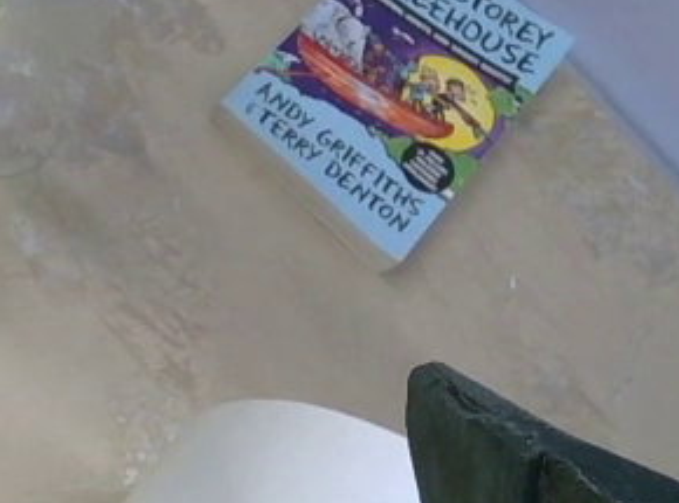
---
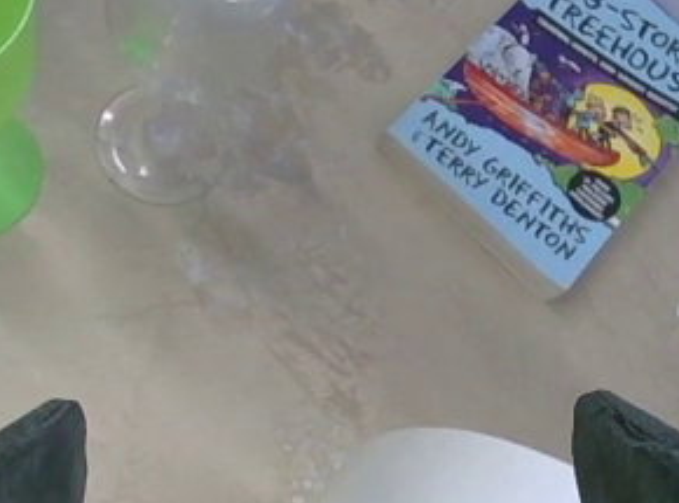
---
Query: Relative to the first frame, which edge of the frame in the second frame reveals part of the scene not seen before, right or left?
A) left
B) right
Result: A) left
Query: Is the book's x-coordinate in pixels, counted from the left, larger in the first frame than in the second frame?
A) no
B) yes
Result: A) no
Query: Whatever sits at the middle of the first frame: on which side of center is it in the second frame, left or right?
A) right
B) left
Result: A) right
